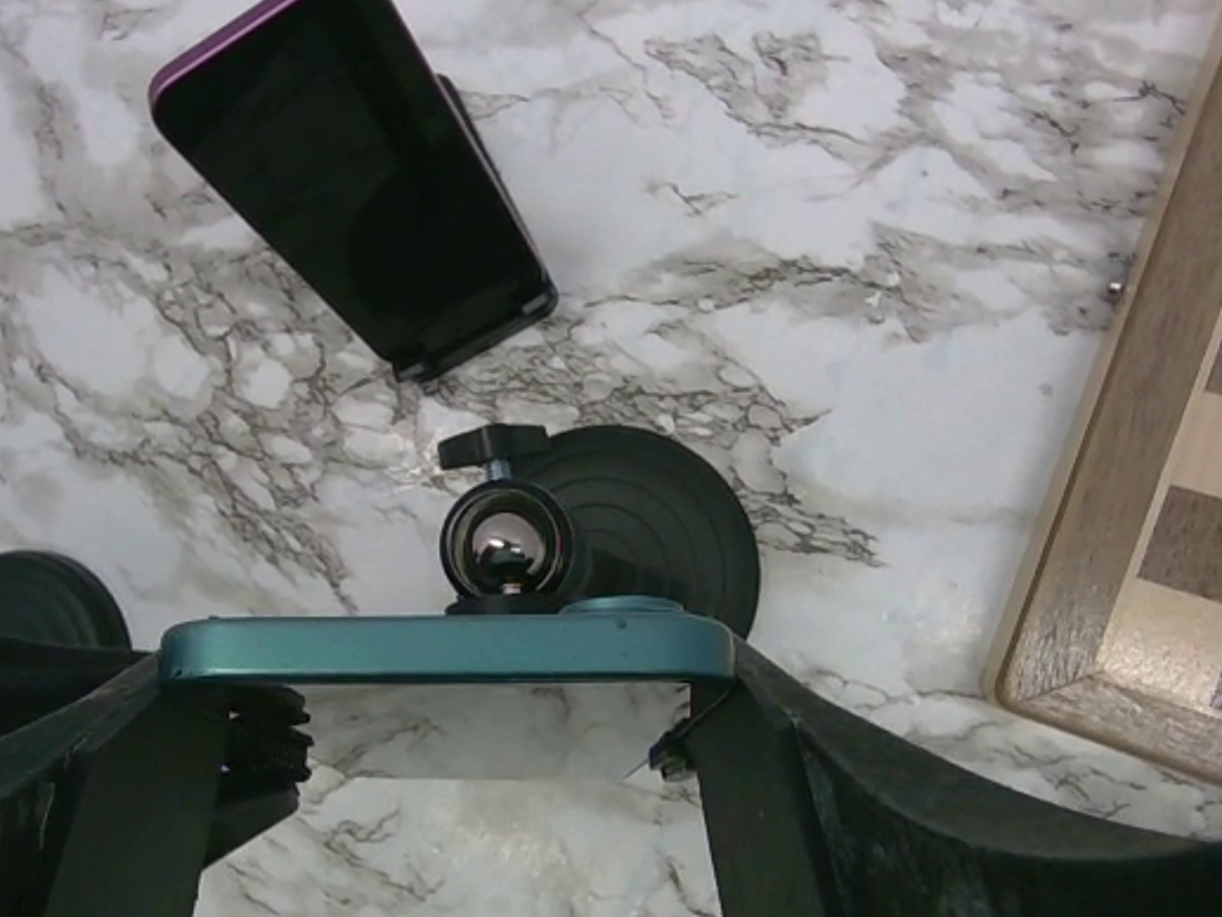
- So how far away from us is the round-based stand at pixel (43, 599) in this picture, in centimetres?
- 40.9 cm
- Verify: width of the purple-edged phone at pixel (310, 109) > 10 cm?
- no
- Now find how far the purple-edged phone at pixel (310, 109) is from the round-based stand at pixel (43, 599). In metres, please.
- 0.260 m
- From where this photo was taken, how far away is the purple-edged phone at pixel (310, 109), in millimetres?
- 257 mm
